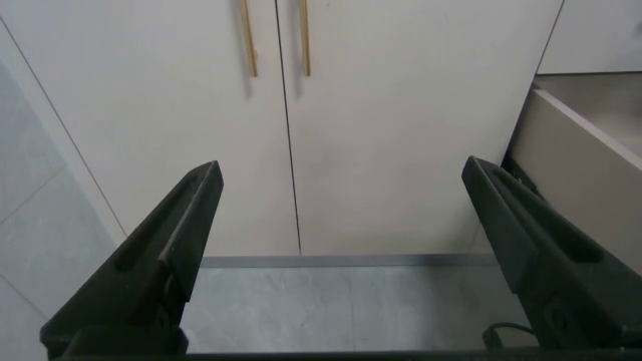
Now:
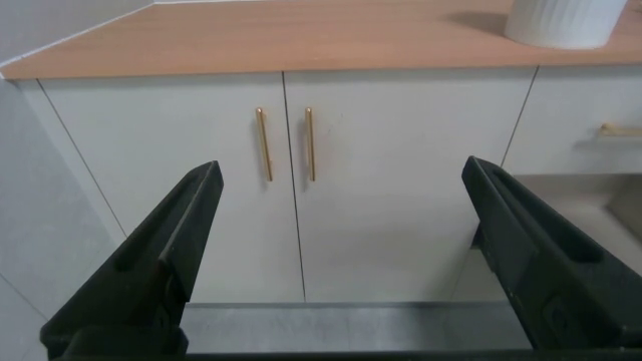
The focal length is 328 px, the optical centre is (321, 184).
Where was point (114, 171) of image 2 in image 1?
[65, 68]
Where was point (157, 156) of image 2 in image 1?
[117, 45]
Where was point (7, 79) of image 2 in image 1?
out of view
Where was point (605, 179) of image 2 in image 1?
out of view
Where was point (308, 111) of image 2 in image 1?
out of view
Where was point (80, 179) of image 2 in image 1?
[24, 80]
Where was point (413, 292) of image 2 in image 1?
[426, 242]
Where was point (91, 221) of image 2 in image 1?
[42, 137]
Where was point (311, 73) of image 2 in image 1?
out of view
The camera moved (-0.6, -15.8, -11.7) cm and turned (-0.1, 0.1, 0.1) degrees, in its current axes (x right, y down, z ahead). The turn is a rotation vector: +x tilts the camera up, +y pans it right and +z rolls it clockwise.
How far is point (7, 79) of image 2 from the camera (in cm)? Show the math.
Same point in image 1: out of view, so can't triangulate
Estimated depth ≈ 51.0 cm
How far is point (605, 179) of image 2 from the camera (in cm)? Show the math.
Same point in image 1: out of view, so can't triangulate
Estimated depth ≈ 75.6 cm
